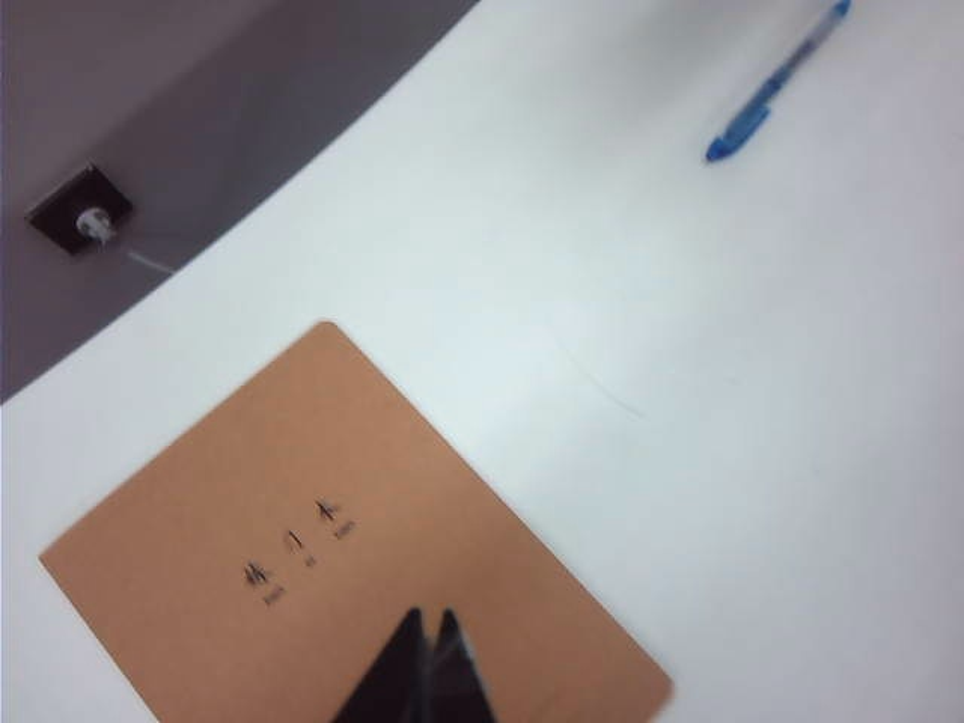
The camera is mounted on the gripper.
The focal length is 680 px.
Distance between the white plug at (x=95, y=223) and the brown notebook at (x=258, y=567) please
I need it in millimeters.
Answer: 585 millimetres.
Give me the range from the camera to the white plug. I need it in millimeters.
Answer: 747 millimetres.
